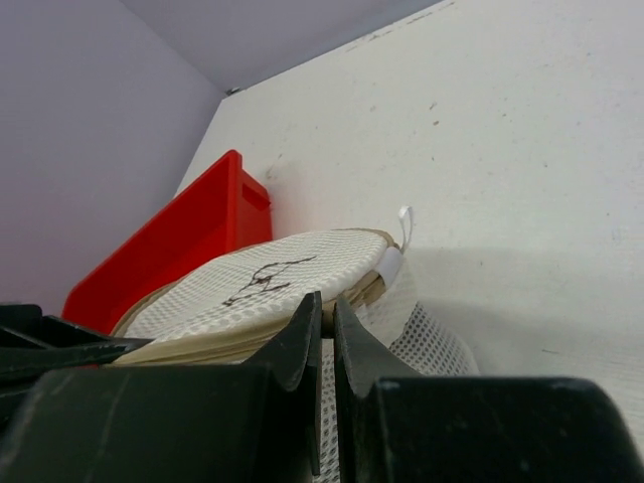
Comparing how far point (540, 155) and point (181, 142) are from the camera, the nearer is point (540, 155).
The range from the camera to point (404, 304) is 0.201 m.
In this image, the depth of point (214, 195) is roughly 0.555 m.
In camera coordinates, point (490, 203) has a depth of 0.327 m.
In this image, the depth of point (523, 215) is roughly 0.304 m.
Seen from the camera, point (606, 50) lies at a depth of 0.323 m.
